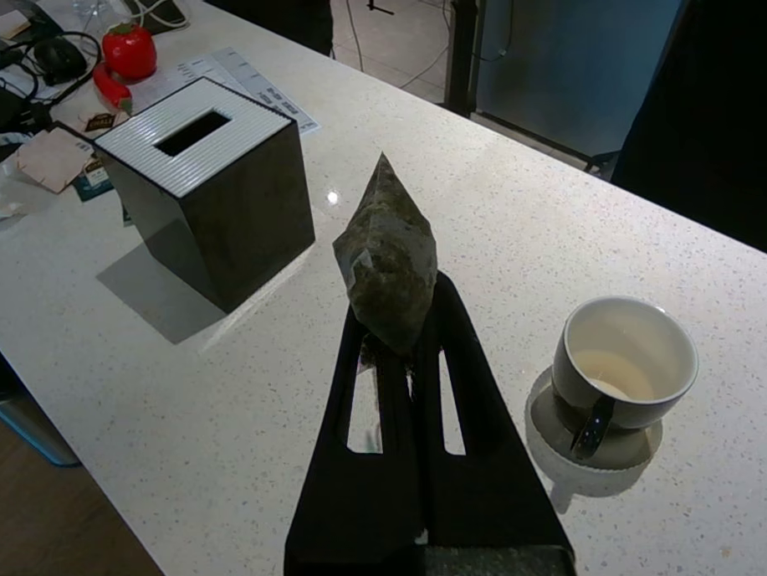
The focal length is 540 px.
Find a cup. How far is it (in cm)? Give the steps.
Position in the image: (626, 361)
Edge pixels: (556, 396), (683, 328)
Size in the image = √((683 - 556)² + (396 - 328)²) = 144 px
Physical size ≈ 10.1 cm
Distance from the camera = focal length × physical size / size in the image = 540 × 10.1 / 144 = 37.9 cm
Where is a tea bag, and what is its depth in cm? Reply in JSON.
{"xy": [385, 244], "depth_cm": 9.5}
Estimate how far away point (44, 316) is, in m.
0.558
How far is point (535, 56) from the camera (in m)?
1.629
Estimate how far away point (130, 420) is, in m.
0.477
